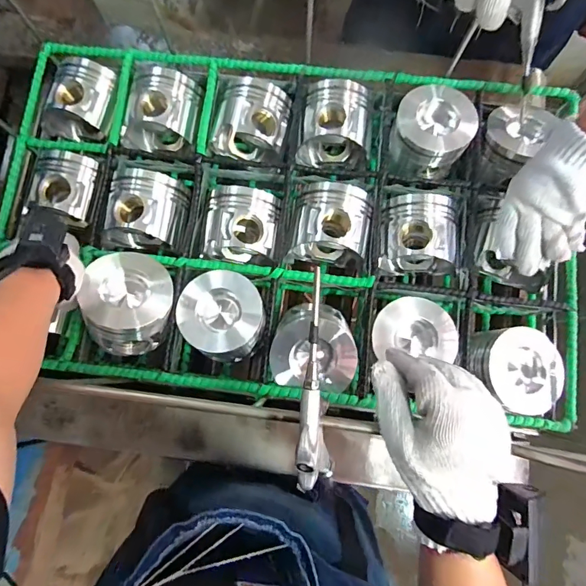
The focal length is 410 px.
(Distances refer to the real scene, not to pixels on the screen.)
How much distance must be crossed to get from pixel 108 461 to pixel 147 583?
111.5 centimetres

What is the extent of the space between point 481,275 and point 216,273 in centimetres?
41.1

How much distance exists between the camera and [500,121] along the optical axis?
592mm

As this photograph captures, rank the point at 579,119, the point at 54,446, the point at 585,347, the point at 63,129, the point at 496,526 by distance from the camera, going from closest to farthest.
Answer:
the point at 496,526, the point at 579,119, the point at 585,347, the point at 63,129, the point at 54,446

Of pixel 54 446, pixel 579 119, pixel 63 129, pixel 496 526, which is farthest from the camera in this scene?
pixel 54 446

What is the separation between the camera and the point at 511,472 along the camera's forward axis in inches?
22.60

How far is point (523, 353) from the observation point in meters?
0.551

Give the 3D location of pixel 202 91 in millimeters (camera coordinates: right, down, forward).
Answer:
(-136, -303, 621)

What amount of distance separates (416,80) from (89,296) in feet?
1.758

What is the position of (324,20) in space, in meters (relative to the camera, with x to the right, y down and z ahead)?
(0.061, -0.529, 0.806)

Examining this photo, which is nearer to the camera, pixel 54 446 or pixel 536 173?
pixel 536 173

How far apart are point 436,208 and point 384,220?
73 mm

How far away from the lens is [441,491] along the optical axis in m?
0.319

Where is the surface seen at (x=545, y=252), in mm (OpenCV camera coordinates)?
(320, -51, 525)

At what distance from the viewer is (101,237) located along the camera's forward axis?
1.937ft

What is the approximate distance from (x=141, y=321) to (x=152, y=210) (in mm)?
153

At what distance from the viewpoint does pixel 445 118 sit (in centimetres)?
58.7

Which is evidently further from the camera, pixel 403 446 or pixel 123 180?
pixel 123 180

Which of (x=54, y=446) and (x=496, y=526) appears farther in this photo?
(x=54, y=446)

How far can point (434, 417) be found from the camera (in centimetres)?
31.7

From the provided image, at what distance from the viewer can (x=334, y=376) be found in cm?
53.5

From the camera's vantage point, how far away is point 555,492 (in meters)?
1.315

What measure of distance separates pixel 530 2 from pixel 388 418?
40.7 centimetres
